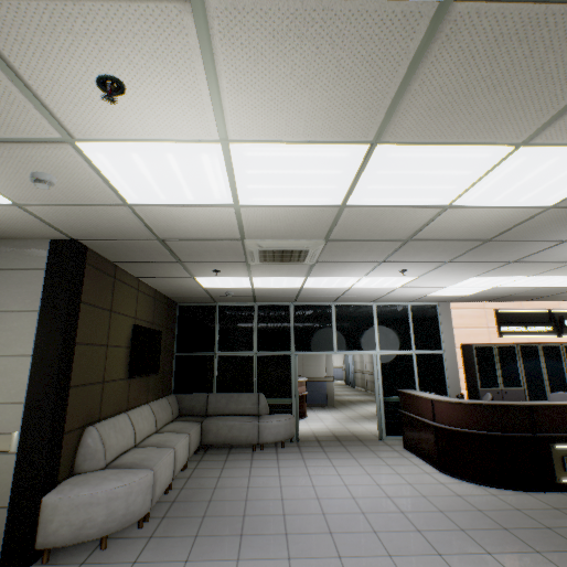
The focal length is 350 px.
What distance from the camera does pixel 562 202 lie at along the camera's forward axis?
3314 millimetres

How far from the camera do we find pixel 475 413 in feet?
18.8

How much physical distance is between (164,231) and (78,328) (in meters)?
1.67

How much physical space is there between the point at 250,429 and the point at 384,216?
5850mm

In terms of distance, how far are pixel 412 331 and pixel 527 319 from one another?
3.06 meters

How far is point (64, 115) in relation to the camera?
199 cm

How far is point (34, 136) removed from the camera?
2.17m

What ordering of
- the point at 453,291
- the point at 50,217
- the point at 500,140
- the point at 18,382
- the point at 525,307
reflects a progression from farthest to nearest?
the point at 525,307, the point at 453,291, the point at 18,382, the point at 50,217, the point at 500,140

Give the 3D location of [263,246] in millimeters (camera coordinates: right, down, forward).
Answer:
(-256, -464, 4323)

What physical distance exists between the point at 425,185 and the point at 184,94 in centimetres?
204

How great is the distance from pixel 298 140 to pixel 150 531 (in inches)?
177

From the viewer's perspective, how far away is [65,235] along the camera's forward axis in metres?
4.00

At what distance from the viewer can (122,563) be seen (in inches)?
138

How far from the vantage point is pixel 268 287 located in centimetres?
713

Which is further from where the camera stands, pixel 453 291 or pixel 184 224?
pixel 453 291

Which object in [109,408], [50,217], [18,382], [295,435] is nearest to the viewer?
[50,217]

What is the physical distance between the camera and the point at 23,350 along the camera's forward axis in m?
3.86

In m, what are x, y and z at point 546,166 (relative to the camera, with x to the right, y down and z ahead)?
(1.97, -0.89, 2.65)

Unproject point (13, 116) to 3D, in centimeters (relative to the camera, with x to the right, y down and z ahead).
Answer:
(-158, -98, 199)

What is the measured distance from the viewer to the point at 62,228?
148 inches

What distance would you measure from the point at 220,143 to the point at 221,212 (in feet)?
3.72

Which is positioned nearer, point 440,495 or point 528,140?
point 528,140

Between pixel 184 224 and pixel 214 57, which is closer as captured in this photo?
pixel 214 57
